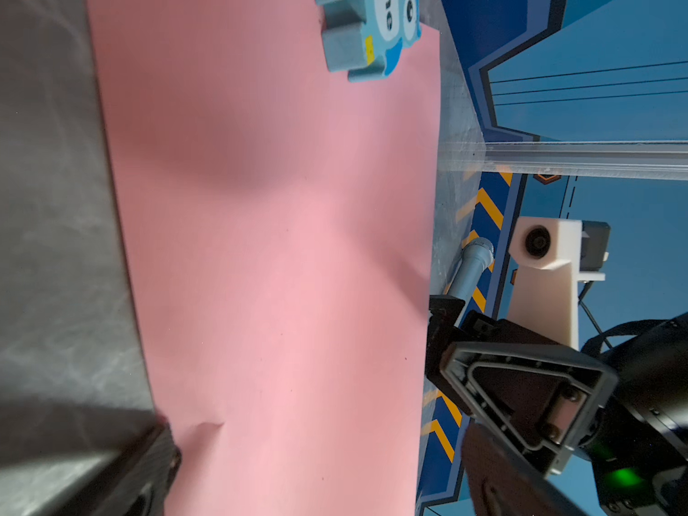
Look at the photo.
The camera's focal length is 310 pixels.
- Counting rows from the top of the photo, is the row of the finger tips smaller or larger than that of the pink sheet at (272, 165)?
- Larger.
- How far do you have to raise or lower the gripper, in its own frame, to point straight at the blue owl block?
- Up 11.2 cm.
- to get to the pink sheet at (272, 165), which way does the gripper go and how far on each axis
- Left 1.7 cm; up 6.9 cm; forward 5.1 cm.
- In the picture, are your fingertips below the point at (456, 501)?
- No.
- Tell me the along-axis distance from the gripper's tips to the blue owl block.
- ~8.5 cm.
